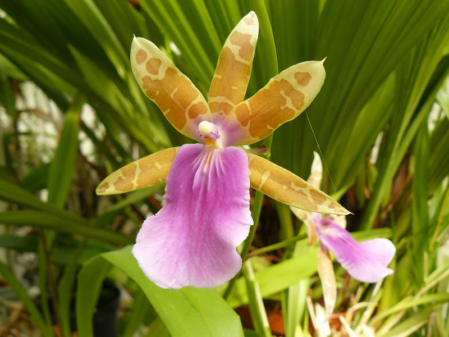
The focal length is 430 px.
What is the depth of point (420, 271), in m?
0.20
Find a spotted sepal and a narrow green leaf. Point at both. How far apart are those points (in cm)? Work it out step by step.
Spotted sepal: at (233, 68), depth ≈ 12.5 cm
Narrow green leaf: at (65, 157), depth ≈ 23.6 cm
Difference across the image ≈ 9.3 cm
Depth difference = 23.6 - 12.5 = 11.1 cm
Total distance = sqrt(difference across the image^2 + depth difference^2) = sqrt(9.3^2 + 11.1^2) = 14.5 cm
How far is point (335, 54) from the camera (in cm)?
15.4
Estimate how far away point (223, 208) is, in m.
0.12
